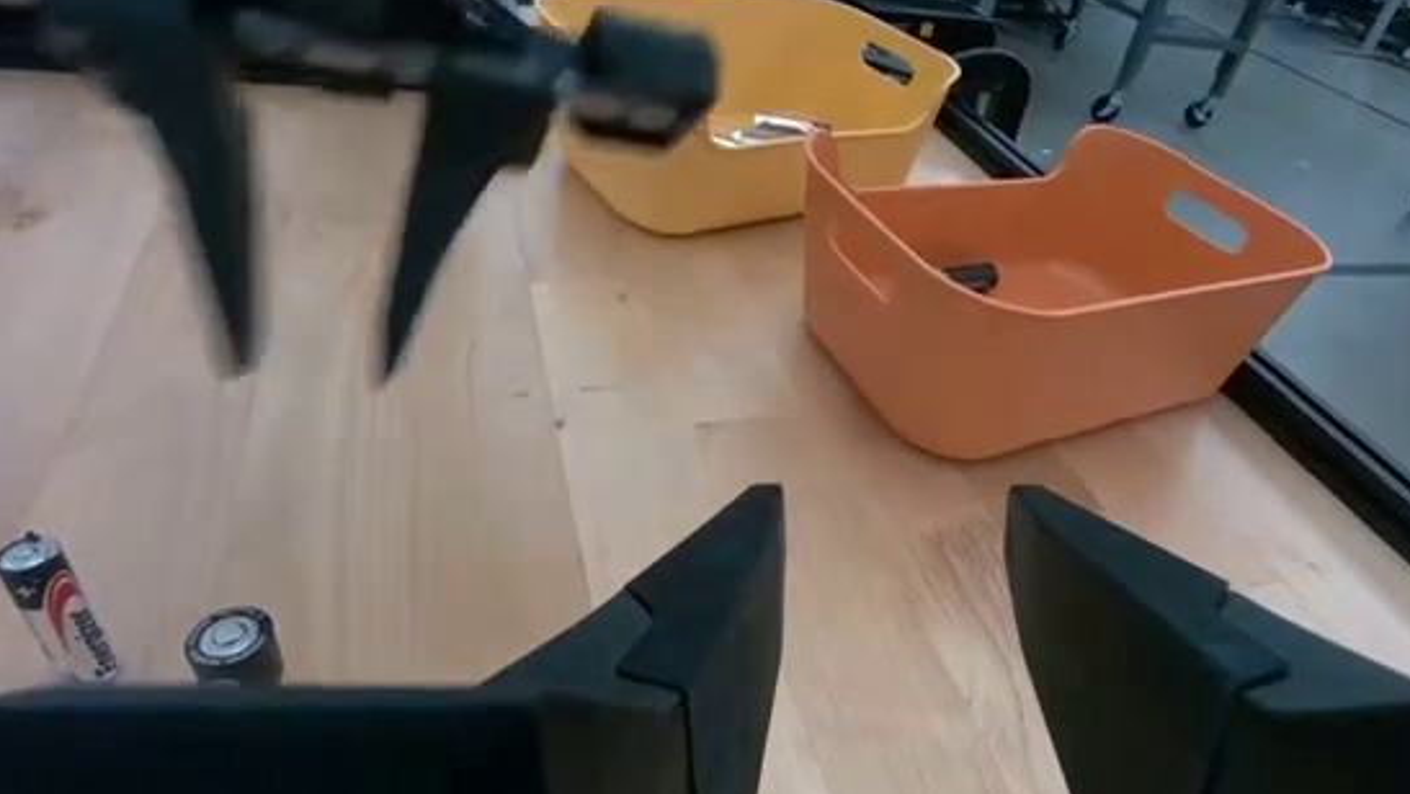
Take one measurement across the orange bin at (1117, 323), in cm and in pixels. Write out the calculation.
Actual span ≈ 19.5 cm
Edge pixels: (805, 301), (1307, 282)
Span in pixels = √((1307 − 805)² + (301 − 282)²) = 502 px
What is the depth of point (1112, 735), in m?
0.08
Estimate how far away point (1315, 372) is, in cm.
221.9
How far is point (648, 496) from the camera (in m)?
0.27
